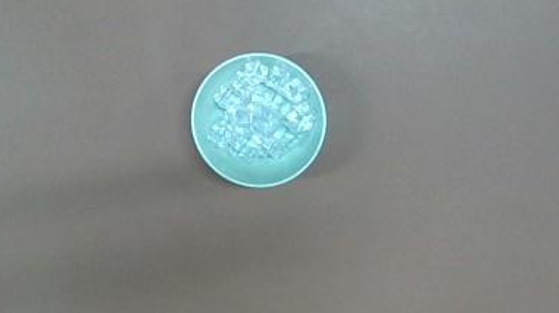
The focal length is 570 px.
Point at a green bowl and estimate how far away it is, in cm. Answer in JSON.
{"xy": [247, 172], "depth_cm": 59.6}
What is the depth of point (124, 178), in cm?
62.9
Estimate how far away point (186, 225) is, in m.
0.638
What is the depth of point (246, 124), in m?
0.593
